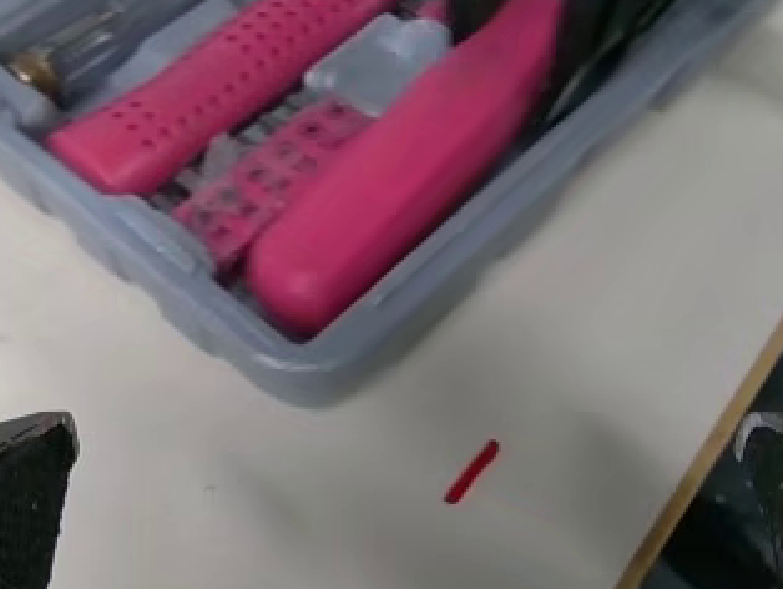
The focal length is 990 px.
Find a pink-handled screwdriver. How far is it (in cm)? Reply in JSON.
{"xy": [158, 128], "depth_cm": 20.0}
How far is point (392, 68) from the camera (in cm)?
21.1
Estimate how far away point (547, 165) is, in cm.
19.9
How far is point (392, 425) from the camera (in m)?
0.19
